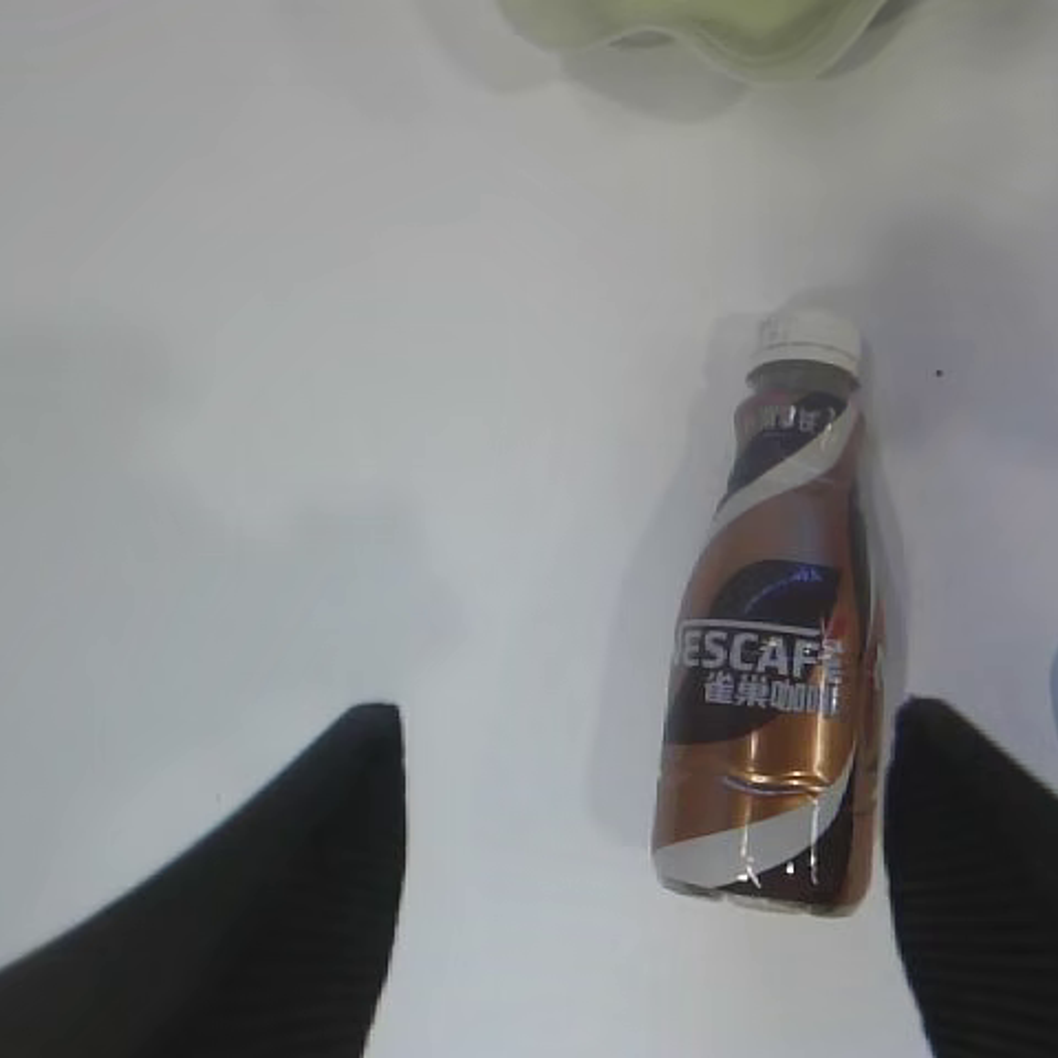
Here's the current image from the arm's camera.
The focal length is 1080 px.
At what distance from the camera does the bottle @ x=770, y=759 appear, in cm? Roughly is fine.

27 cm

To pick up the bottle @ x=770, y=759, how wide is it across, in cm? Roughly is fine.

5 cm

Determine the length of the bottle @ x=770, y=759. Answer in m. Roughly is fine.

0.16 m

